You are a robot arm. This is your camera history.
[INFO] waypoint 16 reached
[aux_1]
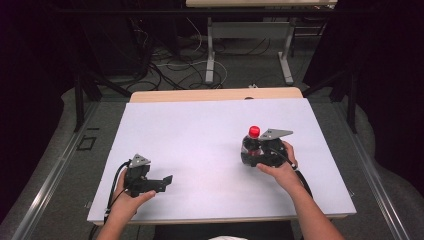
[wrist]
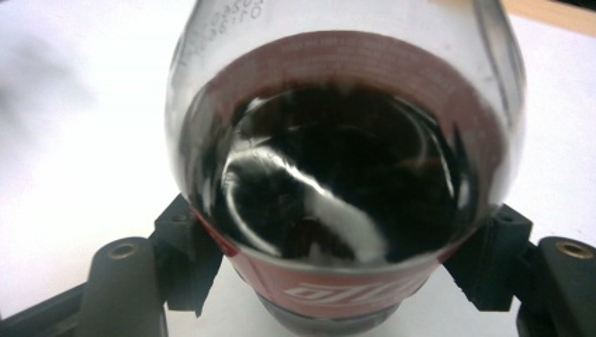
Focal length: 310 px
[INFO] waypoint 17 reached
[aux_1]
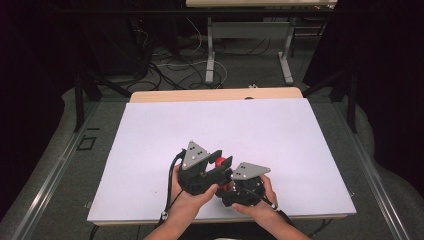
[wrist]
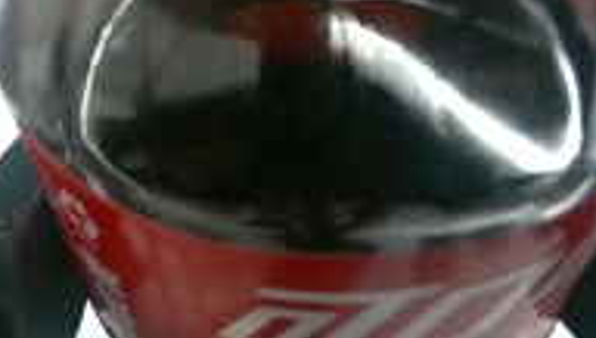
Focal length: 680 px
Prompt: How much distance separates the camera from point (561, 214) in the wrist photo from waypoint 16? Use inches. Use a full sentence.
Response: The estimated depth of point (561, 214) in the wrist photo from waypoint 16 from the camera is 6.9in.

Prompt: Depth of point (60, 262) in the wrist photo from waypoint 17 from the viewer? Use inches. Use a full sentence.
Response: Measured from the camera, point (60, 262) in the wrist photo from waypoint 17 is 3.2in away.

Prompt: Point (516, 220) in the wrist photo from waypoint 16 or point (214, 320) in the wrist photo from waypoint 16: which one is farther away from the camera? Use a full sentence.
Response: Measured from the camera, the farther of point (516, 220) in the wrist photo from waypoint 16 and point (214, 320) in the wrist photo from waypoint 16 is point (214, 320) in the wrist photo from waypoint 16.

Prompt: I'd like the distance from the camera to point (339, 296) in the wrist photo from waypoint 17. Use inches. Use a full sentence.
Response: Point (339, 296) in the wrist photo from waypoint 17 appears at a camera distance of 2.3in.

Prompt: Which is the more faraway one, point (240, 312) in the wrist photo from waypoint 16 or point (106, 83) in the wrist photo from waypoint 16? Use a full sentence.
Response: Of the two, point (240, 312) in the wrist photo from waypoint 16 and point (106, 83) in the wrist photo from waypoint 16, the farther is point (106, 83) in the wrist photo from waypoint 16.

